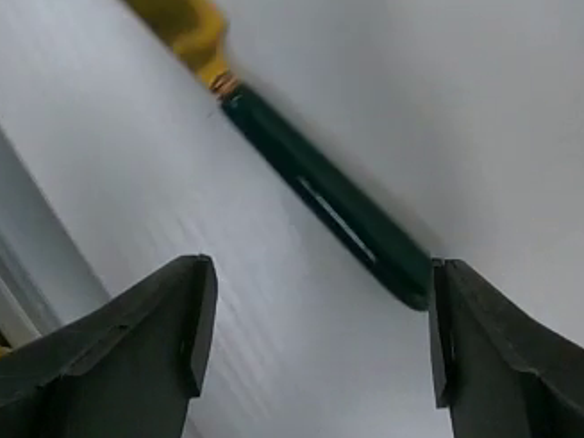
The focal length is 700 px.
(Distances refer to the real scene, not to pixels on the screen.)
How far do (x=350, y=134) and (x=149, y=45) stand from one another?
2.21 inches

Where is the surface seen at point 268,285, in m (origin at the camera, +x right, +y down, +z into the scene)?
(-0.006, 0.019, 0.203)

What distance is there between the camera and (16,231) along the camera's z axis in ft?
0.651

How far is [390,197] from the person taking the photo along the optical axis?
0.192m

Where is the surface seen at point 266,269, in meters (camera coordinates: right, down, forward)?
(-0.007, 0.014, 0.201)

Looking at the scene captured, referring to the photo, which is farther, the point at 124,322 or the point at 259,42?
the point at 259,42

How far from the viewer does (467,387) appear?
116 mm

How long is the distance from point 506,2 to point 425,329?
0.096 meters

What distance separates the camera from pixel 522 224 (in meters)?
0.194

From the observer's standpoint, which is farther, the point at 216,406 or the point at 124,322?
the point at 216,406

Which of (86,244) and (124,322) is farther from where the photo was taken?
(86,244)

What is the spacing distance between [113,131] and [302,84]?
0.051 metres

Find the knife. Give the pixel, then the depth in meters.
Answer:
[190,36], 0.174 meters

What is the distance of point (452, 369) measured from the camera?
129mm

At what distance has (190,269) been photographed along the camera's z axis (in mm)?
141

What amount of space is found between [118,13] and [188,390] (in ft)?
0.308

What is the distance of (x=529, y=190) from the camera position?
0.622ft

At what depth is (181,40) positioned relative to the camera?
17.4cm
